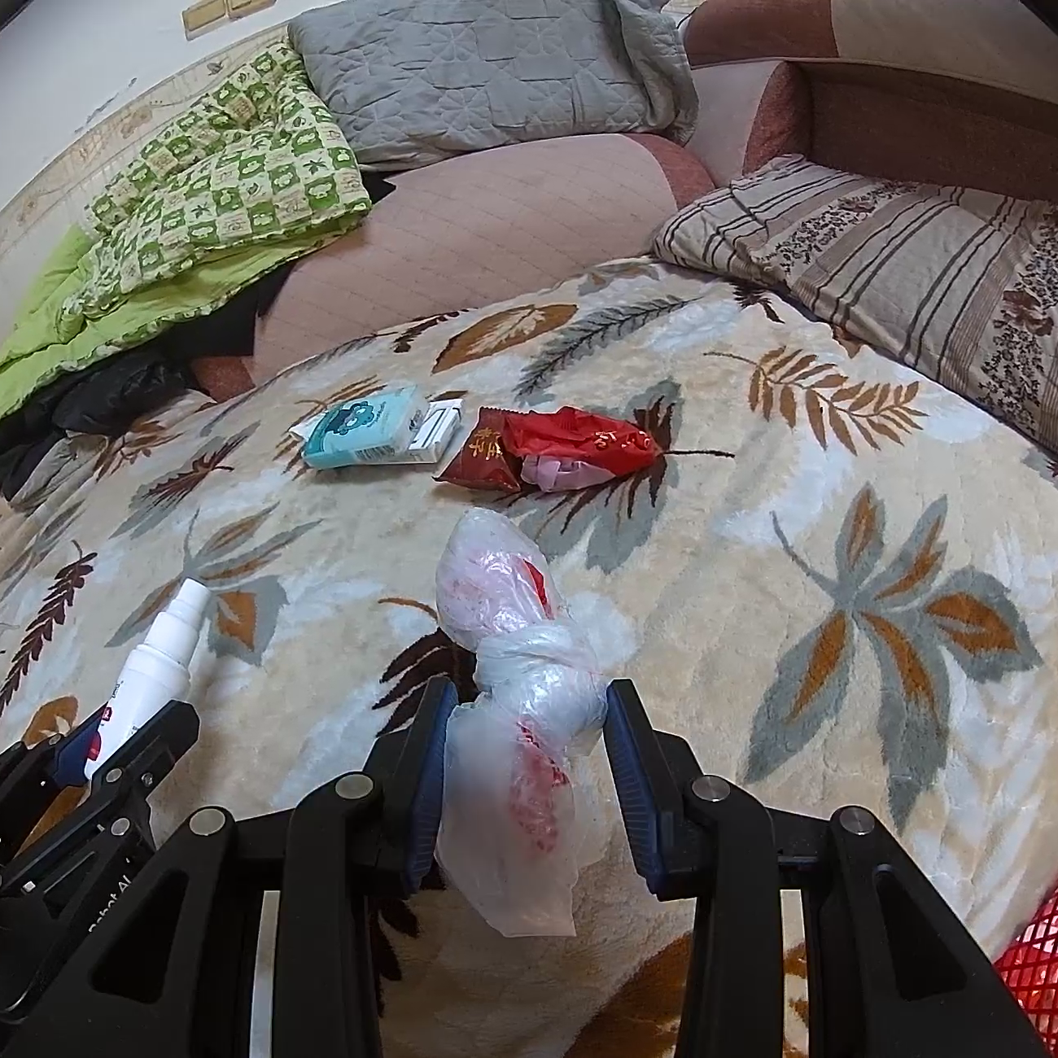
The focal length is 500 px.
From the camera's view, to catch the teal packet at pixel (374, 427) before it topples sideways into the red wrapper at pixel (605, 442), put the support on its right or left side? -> right
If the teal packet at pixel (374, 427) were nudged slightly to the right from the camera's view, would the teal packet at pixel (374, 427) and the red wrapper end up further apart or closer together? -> closer together
